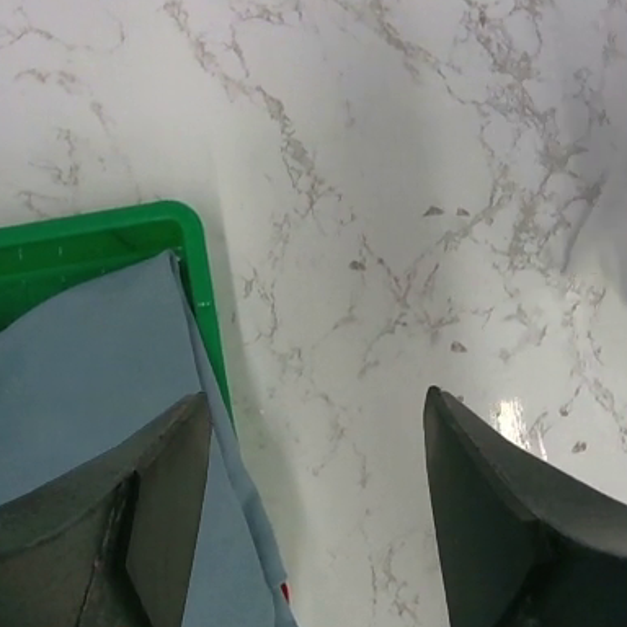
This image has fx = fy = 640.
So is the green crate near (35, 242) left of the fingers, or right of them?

Left!

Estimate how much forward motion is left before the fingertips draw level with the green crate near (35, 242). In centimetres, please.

About 18 cm along the axis.

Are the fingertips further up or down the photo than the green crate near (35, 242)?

In the photo, the fingertips appear further down.

